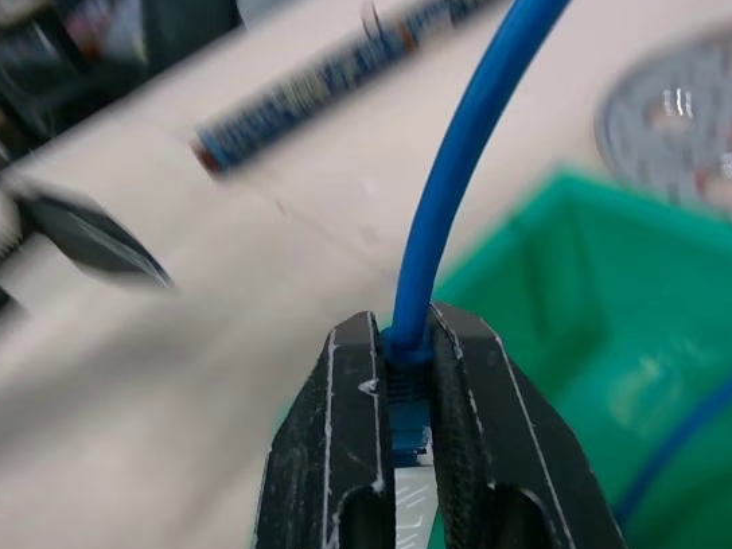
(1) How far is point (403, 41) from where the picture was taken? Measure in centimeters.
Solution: Looks like 45.8 cm.
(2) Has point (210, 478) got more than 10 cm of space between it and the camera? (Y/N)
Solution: Y
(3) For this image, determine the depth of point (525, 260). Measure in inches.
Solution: Roughly 7.3 in.
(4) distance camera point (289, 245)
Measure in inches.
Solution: The depth is 14.1 in.
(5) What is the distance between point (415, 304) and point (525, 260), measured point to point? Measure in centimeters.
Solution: roughly 11.4 cm
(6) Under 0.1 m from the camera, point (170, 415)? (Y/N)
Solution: N
